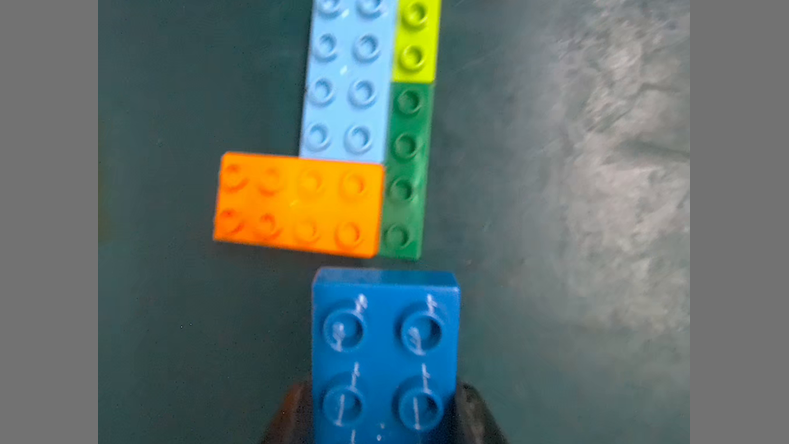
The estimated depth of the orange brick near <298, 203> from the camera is 14.4 cm.
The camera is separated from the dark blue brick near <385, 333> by 8.3 cm.
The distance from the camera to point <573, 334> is 15.2 cm.
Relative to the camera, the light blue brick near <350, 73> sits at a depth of 14.3 cm.
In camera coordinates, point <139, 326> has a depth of 17.7 cm.
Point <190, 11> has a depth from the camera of 17.3 cm.
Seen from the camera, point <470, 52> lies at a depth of 15.6 cm.
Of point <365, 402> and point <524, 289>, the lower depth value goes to point <365, 402>.
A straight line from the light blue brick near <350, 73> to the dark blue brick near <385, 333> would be 9.6 cm long.
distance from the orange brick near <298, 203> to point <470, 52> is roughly 8.9 cm
